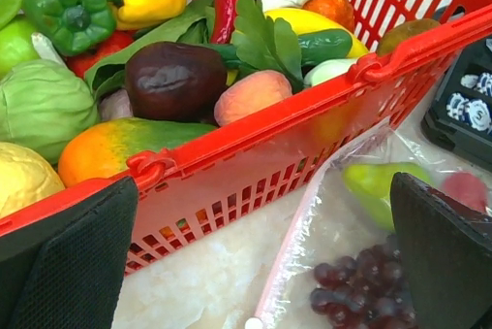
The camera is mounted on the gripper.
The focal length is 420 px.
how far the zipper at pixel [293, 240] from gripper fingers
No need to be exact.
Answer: around 267 millimeters
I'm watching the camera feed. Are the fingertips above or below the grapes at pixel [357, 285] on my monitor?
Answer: above
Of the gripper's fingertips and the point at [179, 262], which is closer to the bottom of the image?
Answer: the point at [179, 262]
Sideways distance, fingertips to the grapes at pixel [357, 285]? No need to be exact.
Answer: 85 millimeters right
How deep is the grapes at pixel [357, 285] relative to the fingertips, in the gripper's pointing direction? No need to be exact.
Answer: around 58 millimeters
